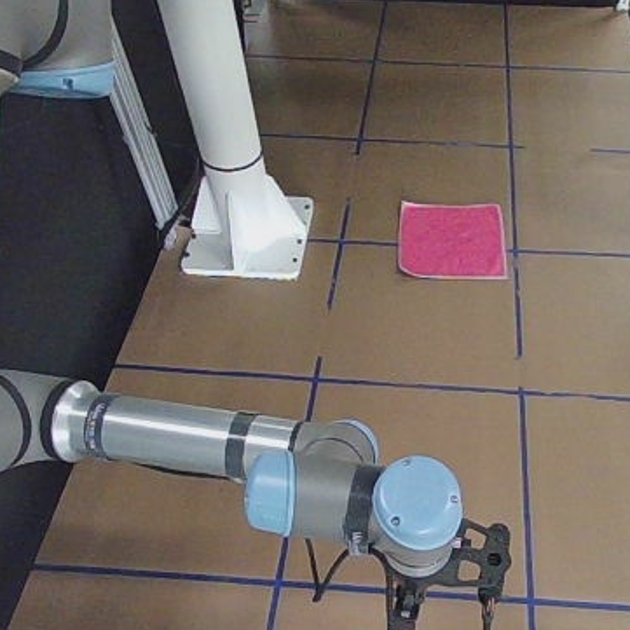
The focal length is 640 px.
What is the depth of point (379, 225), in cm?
151.1
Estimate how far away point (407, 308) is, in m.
1.356
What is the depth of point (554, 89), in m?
1.859
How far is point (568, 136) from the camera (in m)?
1.716
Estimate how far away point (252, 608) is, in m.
1.001
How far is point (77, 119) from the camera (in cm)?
121.7
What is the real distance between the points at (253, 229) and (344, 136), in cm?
48.5
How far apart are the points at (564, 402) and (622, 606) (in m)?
0.388
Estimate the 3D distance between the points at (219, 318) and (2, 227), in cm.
42.4
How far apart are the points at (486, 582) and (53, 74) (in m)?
0.669
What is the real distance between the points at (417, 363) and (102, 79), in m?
0.738
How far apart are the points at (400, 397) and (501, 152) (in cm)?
83.3
